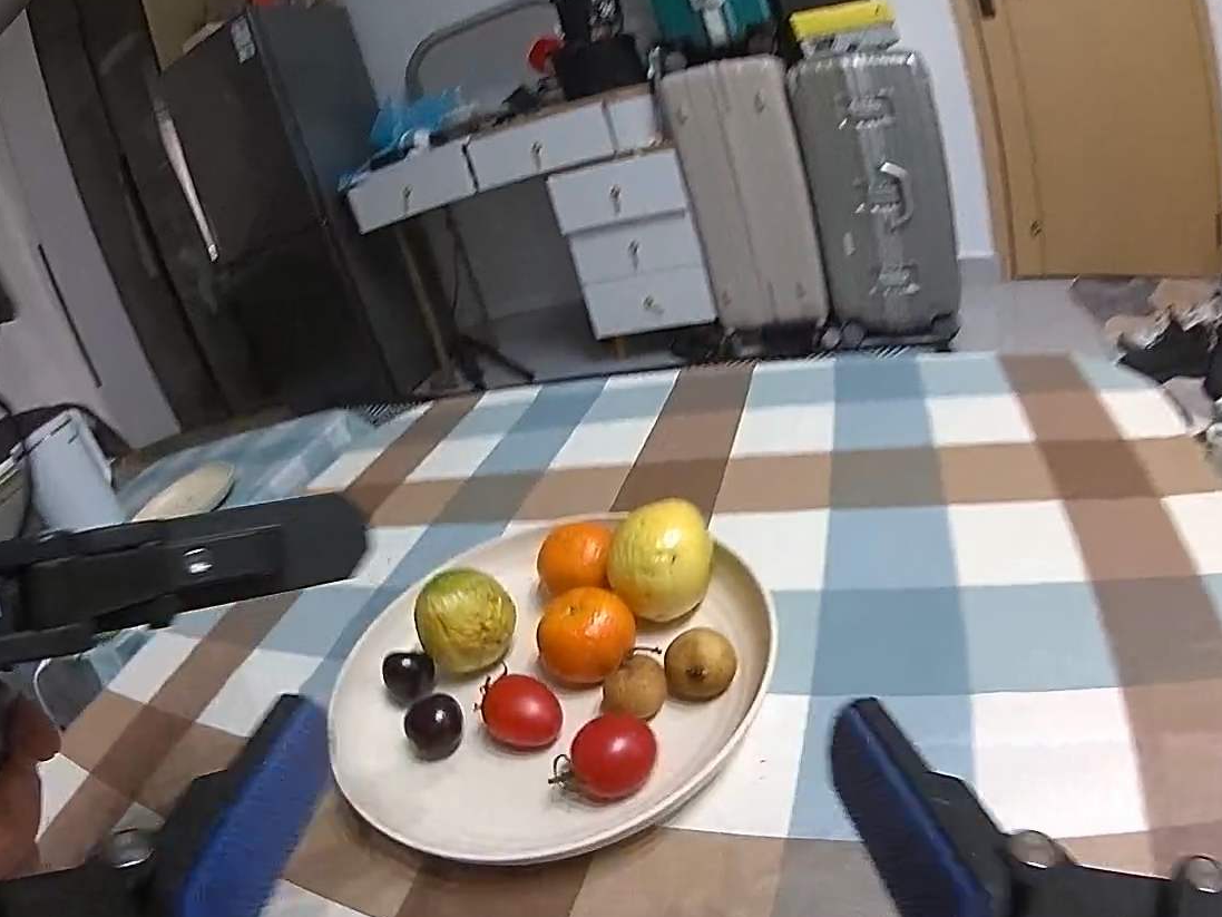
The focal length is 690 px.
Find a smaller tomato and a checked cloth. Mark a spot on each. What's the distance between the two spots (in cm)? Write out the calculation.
Smaller tomato: pixel (520, 709), depth ≈ 25.9 cm
Checked cloth: pixel (1008, 553), depth ≈ 28.0 cm
Difference across the image ≈ 23.4 cm
Depth difference = 28.0 − 25.9 = 2.1 cm
Distance = √(difference across the image² + depth difference²) = √(23.4² + 2.1²) = 23.5 cm
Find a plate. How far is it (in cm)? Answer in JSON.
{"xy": [489, 805], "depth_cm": 24.9}
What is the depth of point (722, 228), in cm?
155.9
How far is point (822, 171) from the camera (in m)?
1.39
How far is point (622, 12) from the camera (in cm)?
136.9
